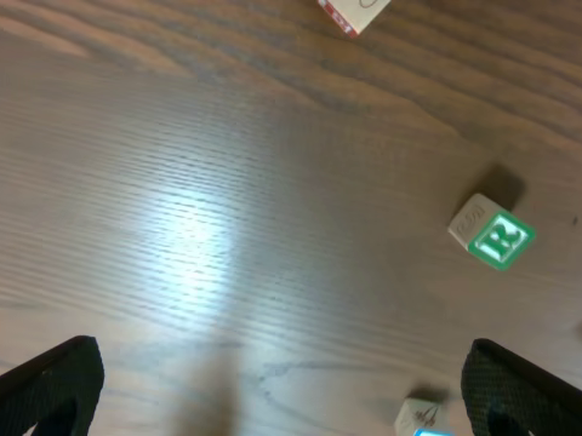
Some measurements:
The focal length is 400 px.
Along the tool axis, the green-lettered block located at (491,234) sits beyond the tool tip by 0.129 metres.
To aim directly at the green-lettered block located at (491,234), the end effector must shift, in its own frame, down.
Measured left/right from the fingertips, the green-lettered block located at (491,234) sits 0.124 metres to the right.
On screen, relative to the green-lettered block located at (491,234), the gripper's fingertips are lower.
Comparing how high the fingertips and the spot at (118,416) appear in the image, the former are higher.
